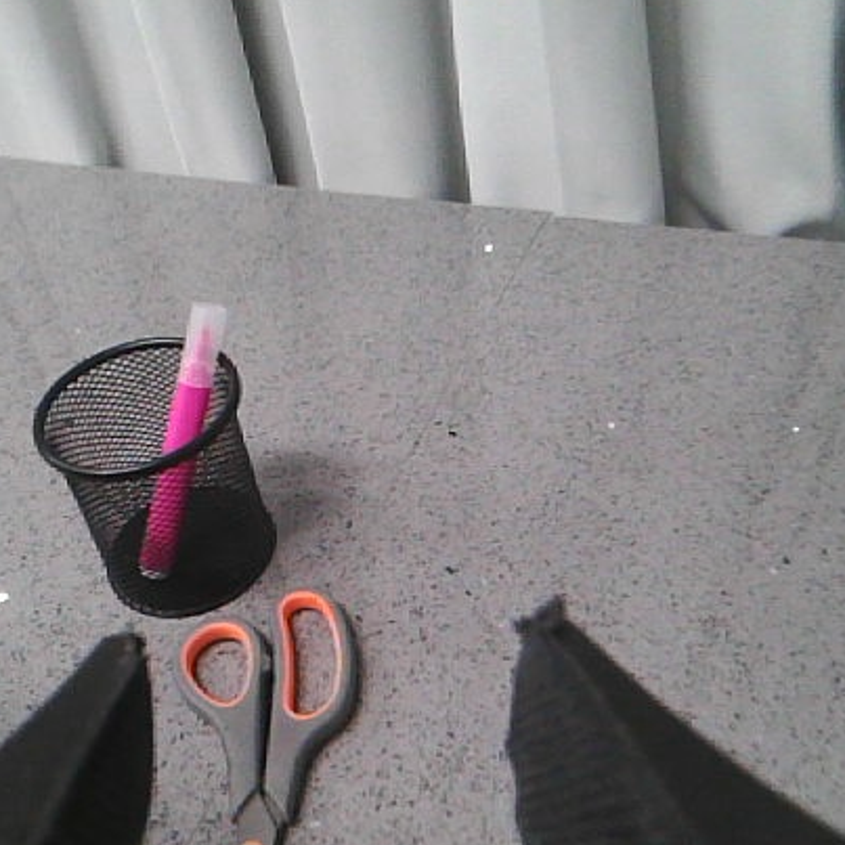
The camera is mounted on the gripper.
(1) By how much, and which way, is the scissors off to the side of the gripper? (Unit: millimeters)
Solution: left by 23
